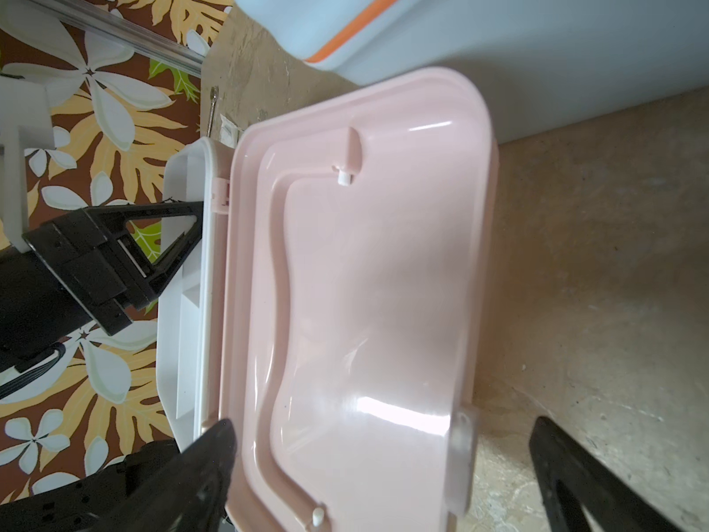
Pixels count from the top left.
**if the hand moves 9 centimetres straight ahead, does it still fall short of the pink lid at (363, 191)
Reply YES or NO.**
NO

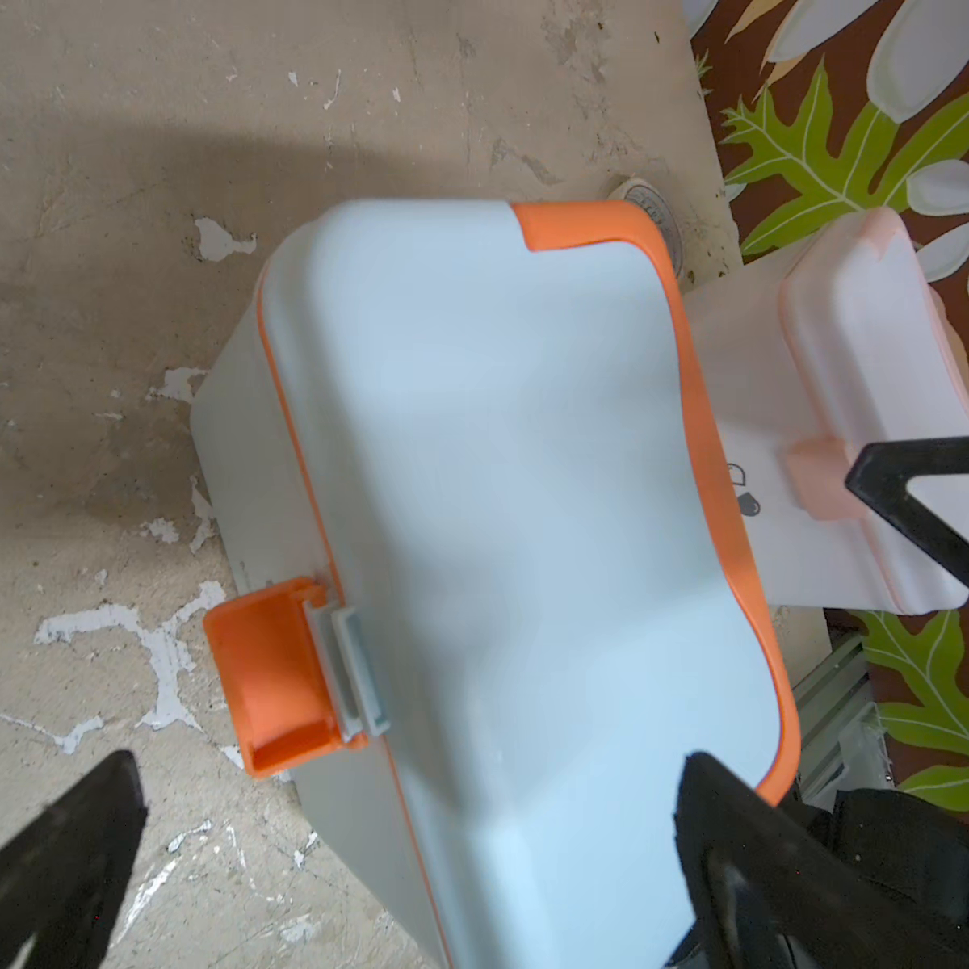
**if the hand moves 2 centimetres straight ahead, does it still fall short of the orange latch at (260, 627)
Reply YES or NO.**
YES

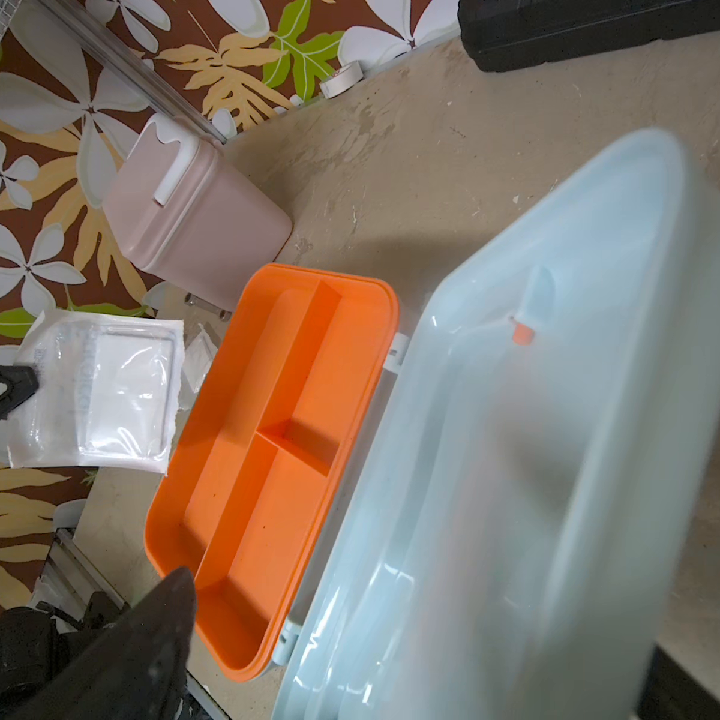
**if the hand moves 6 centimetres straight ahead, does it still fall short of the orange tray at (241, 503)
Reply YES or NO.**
YES

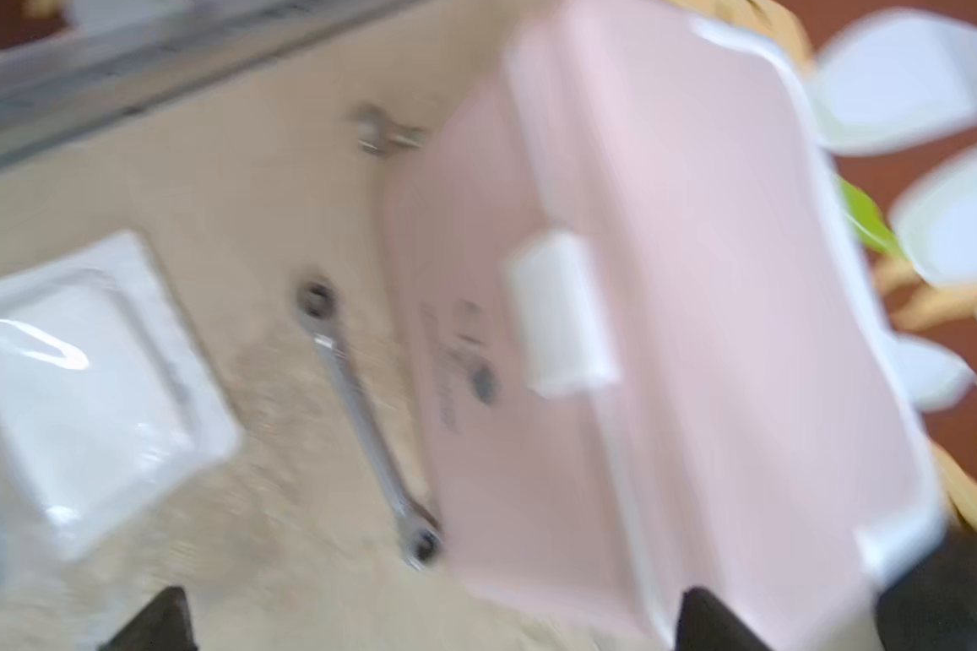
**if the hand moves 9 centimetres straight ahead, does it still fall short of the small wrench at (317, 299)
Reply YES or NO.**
YES

